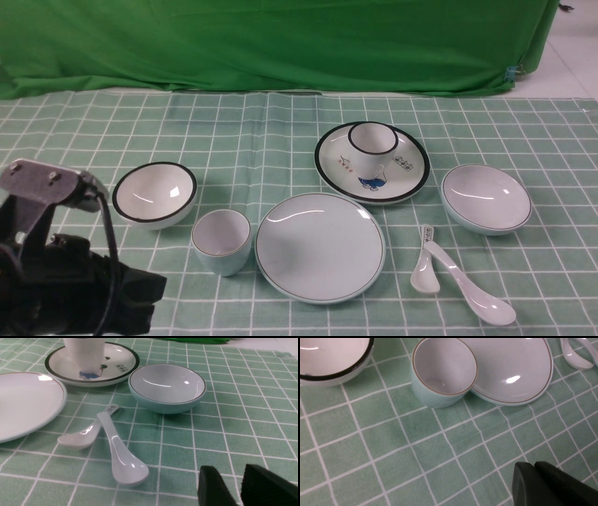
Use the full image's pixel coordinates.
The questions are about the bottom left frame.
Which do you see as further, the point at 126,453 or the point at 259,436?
the point at 259,436

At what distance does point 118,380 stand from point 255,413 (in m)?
0.254

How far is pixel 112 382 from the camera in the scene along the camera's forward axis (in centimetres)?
38.8

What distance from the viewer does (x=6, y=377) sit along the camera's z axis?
1.237 ft

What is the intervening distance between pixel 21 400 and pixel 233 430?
1.140ft

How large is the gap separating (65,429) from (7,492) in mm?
111

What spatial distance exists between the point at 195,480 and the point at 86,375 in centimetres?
29.7

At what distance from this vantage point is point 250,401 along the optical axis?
0.403 meters

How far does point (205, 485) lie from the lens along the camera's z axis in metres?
0.091

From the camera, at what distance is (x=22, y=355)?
0.480 meters

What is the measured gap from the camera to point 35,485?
9.64 inches

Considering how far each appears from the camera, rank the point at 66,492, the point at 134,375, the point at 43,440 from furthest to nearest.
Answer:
the point at 134,375, the point at 43,440, the point at 66,492

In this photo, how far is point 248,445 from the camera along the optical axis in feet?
1.035

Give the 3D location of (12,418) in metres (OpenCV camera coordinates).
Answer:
(-0.210, -0.011, 0.317)

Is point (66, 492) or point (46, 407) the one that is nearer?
point (66, 492)

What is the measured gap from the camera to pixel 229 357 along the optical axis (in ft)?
1.777

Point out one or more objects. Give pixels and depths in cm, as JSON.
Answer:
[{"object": "plain spoon", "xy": [121, 454], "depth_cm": 27.4}, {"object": "marked spoon", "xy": [81, 437], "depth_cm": 28.7}]

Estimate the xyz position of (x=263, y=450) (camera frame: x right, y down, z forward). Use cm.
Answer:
(16.1, 3.6, 31.0)
